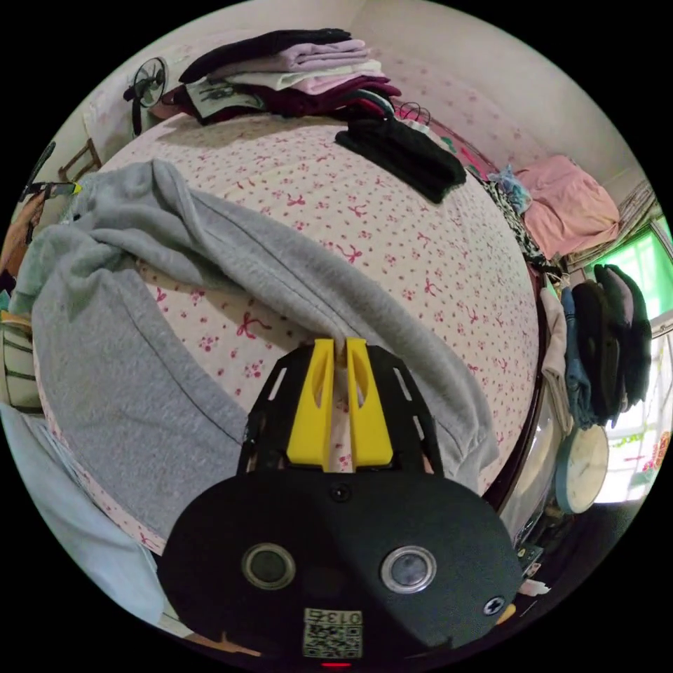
In the real scene, point [271, 174] and point [352, 179] are separated by 6 inches, point to point.
Of the pair point [214, 479] and point [271, 174], the one farther out is point [271, 174].
In this image, the depth of point [473, 365] is roughly 10 inches.
From the look of it, point [352, 179] is 11 inches from the camera.
